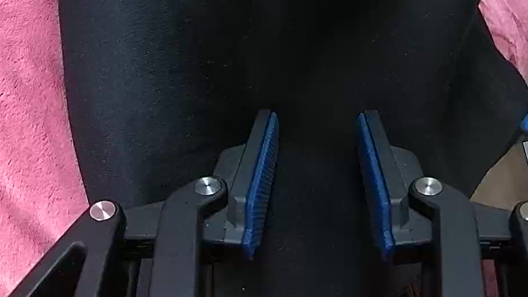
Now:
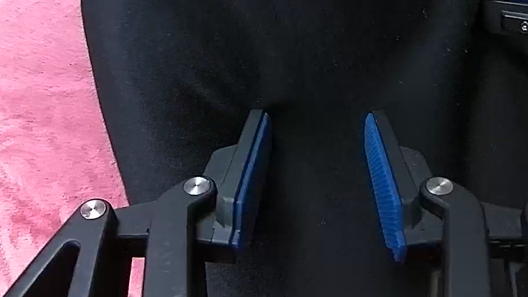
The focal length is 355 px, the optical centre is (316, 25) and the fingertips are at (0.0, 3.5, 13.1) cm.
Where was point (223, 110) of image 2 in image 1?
[213, 33]
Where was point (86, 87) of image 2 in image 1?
out of view
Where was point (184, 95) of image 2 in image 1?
[173, 12]
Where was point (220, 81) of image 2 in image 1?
[218, 6]
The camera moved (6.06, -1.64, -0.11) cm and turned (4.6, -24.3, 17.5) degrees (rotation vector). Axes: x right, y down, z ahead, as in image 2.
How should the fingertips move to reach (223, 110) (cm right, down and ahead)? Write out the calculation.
Match in image 1: (213, 33)
Lens distortion: small
With the camera's turn undone = (213, 33) rotated by (-4.6, 24.3, -17.5) degrees = (376, 68)
Disparity in x = 376 − 223 = 153 px
Pixels from centre = 376 − 316 = 60 px
Depth = (focal length × move right − pixels from centre × move ahead) ÷ disparity = (355 × 6.06 − 60 × (-0.11)) ÷ 153 = (2151.3 − (-6.6)) ÷ 153 = 2157.9 ÷ 153 = 14.1 cm
Right of the camera ≈ -3.9 cm
Down from the camera ≈ 3.5 cm
From the fingertips = (right, down, depth) − fingertips = (-3.9, 3.5, 14.1) − (0.0, 3.5, 13.1) = (-3.9, 0.0, 1.0) cm
Between the fingers? maybe
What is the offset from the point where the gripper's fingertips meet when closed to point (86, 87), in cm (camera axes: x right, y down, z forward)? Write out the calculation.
Match in image 1: out of view, so can't triangulate
Depth by eye ≈ 17.2 cm
Right of the camera ≈ -13.3 cm
Down from the camera ≈ 3.6 cm
From the fingertips = (right, down, depth) − fingertips = (-13.3, 3.6, 17.2) − (0.0, 3.5, 13.1) = (-13.3, 0.1, 4.1) cm
Between the fingers? no
